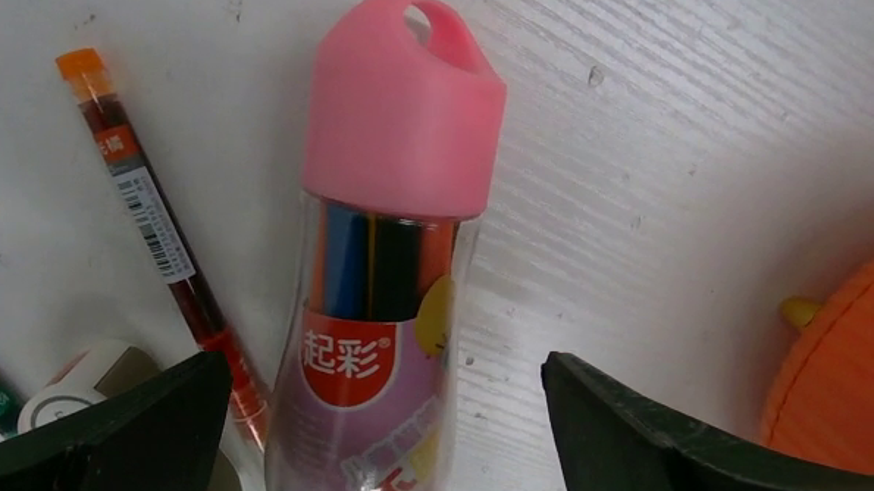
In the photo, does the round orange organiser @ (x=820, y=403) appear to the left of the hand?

No

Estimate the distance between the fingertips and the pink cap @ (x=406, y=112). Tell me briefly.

Distance is 67 mm.

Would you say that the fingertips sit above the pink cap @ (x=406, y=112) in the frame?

No.

